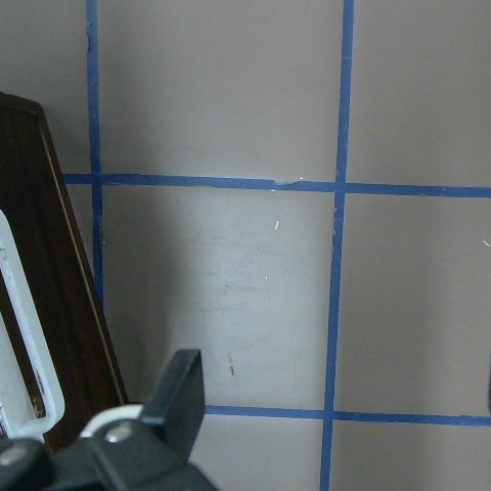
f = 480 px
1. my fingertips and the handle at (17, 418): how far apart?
It measures 27.9 centimetres.
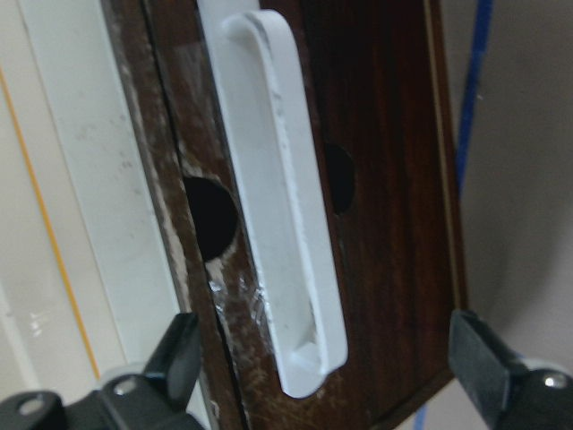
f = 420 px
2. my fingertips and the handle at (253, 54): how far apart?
It measures 11.1 centimetres.
